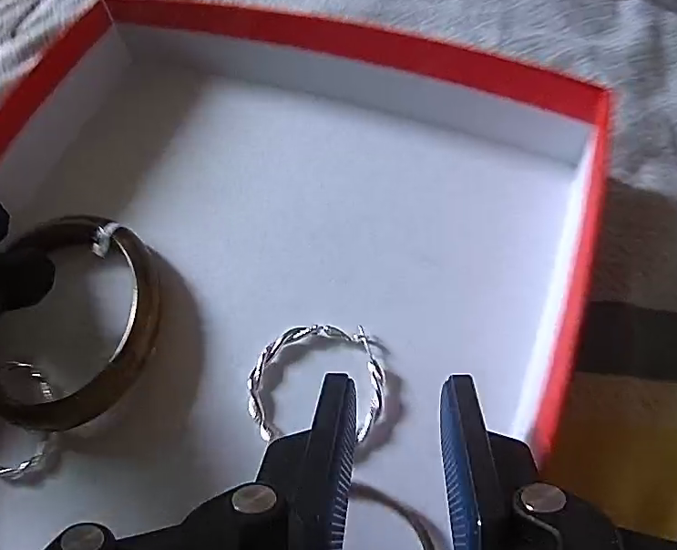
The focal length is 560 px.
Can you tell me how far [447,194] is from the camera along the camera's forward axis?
18.3cm

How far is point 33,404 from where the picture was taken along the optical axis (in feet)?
0.514

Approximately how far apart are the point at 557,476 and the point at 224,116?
0.170 metres

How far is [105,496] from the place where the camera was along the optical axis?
148mm

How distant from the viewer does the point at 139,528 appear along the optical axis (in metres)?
0.143

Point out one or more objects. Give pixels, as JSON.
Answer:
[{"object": "bangle", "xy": [148, 317]}, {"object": "twisted hoop", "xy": [257, 381]}, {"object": "thin hoop", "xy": [431, 547]}]

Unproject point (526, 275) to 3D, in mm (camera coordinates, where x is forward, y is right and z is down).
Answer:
(167, 58, 1)

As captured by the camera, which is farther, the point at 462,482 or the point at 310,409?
the point at 310,409

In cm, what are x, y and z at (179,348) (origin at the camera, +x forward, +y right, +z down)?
(16.8, -4.9, 2.3)

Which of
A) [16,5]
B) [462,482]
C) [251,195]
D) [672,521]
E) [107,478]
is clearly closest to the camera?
[462,482]

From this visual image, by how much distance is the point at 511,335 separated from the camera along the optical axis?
0.160 meters

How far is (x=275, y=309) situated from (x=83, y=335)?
0.065 meters

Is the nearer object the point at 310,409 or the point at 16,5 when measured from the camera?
the point at 310,409

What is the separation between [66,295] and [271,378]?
3.08 inches

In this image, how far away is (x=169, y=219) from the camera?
0.189m

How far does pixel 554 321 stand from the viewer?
14.6 cm

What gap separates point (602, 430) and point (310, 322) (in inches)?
3.56

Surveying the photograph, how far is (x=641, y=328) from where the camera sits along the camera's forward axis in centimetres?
15.1
